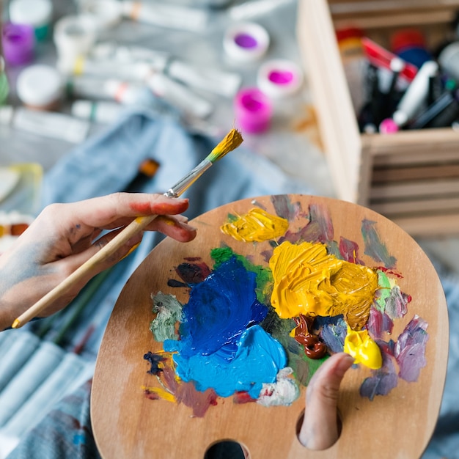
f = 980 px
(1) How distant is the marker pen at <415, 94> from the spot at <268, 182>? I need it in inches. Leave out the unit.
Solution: 6.5
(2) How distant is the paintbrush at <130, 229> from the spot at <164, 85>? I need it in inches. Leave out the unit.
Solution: 16.3
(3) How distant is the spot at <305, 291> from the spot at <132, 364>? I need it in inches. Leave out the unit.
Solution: 5.1
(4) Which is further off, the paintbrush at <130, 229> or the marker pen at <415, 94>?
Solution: marker pen
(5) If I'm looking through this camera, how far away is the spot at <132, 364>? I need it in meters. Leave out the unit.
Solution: 0.661
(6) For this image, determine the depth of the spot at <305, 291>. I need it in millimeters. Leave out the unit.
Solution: 686
